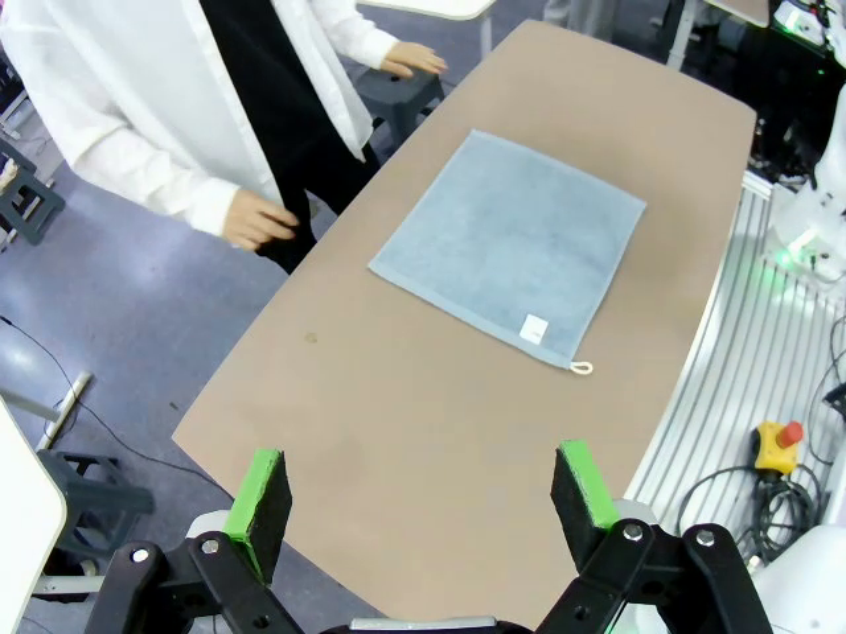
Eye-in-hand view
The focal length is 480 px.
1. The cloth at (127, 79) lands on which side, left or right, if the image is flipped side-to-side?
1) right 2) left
1
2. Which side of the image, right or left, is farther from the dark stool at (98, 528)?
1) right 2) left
1
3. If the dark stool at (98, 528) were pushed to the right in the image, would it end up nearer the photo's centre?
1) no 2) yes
2
